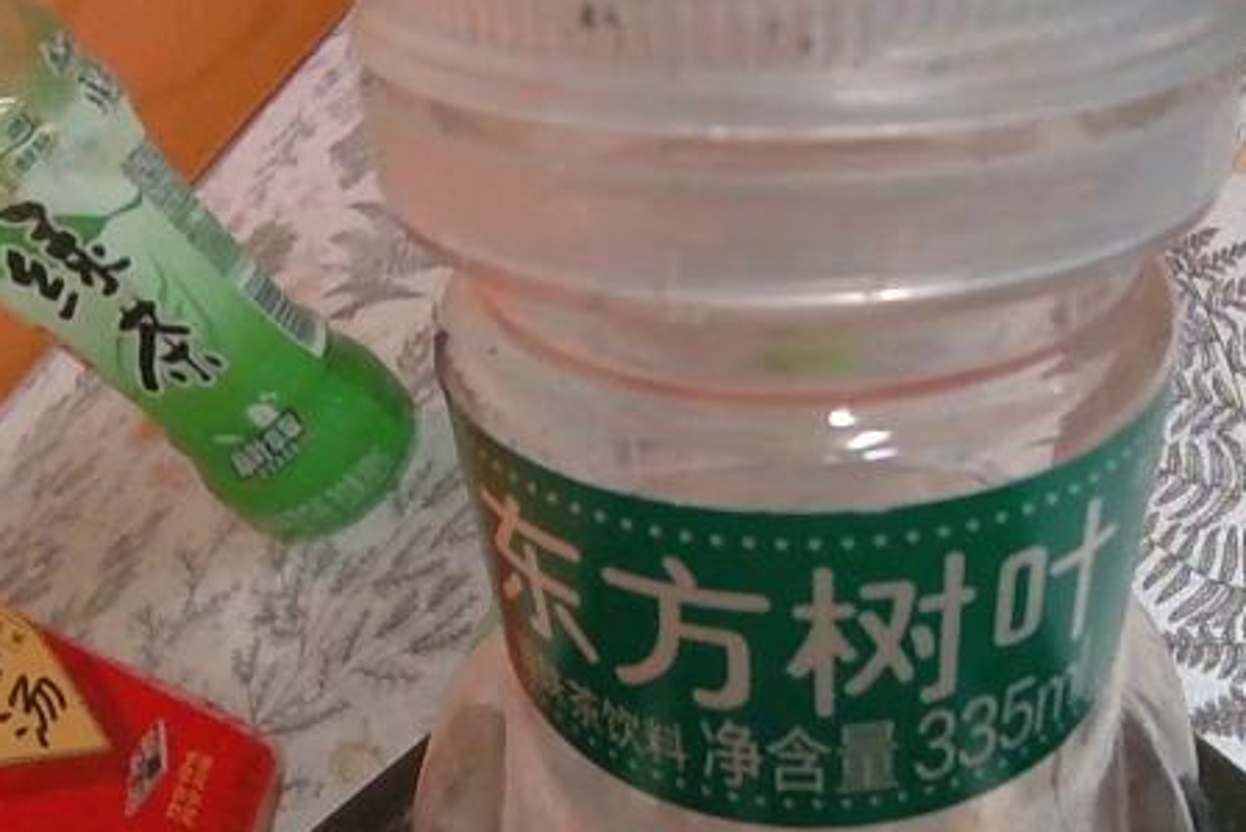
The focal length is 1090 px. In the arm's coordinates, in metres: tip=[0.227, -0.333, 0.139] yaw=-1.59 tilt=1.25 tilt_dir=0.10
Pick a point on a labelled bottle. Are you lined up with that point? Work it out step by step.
Labelled bottle: at (802, 54)
Spot straight below the gripper: (808, 761)
Error right in the image ≈ 0.022 m
Error up in the image ≈ 0.016 m
Image right, in the arm's axes = (cos(yaw), sin(yaw)) = (cos(-1.59), sin(-1.59)) = (-0.019, -1.000)
Image up, in the arm's axes = (-sin(yaw), cos(yaw)) = (1.000, -0.019)
Move = error right × image right + error up × image up = 0.022 × (-0.019, -1.000) + 0.016 × (1.000, -0.019) = (0.016, -0.022) m
Goal = tip + move = (0.227, -0.333) + (0.016, -0.022) = (0.243, -0.355) m
Length of the move = √(0.016² + (-0.022)²) = 0.027 m
Lined up (within 0.02 m)? 0.027 ≥ 0.02, so no
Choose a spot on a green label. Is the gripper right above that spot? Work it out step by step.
Green label: at (846, 666)
Spot straight below the gripper: (808, 761)
Error right in the image ≈ 0.012 m
Error up in the image ≈ -0.006 m (measured parallel to the ground, though from here the point appears above the landing spot)
Image right, in the arm's axes = (cos(yaw), sin(yaw)) = (cos(-1.59), sin(-1.59)) = (-0.019, -1.000)
Image up, in the arm's axes = (-sin(yaw), cos(yaw)) = (1.000, -0.019)
Move = error right × image right + error up × image up = 0.012 × (-0.019, -1.000) + (-0.006) × (1.000, -0.019) = (-0.006, -0.012) m
Goal = tip + move = (0.227, -0.333) + (-0.006, -0.012) = (0.221, -0.345) m
Length of the move = √((-0.006)² + (-0.012)²) = 0.013 m
Lined up (within 0.02 m)? 0.013 < 0.02, so yes
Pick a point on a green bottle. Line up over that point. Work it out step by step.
Green bottle: at (37, 187)
Spot straight below the gripper: (808, 761)
Error right in the image ≈ -0.194 m
Error up in the image ≈ 0.174 m
Image right, in the arm's axes = (cos(yaw), sin(yaw)) = (cos(-1.59), sin(-1.59)) = (-0.019, -1.000)
Image up, in the arm's axes = (-sin(yaw), cos(yaw)) = (1.000, -0.019)
Move = error right × image right + error up × image up = -0.194 × (-0.019, -1.000) + 0.174 × (1.000, -0.019) = (0.178, 0.191) m
Goal = tip + move = (0.227, -0.333) + (0.178, 0.191) = (0.405, -0.142) m
Length of the move = √(0.178² + 0.191²) = 0.261 m
Lined up already (within 0.02 m)? 0.261 ≥ 0.02, so no
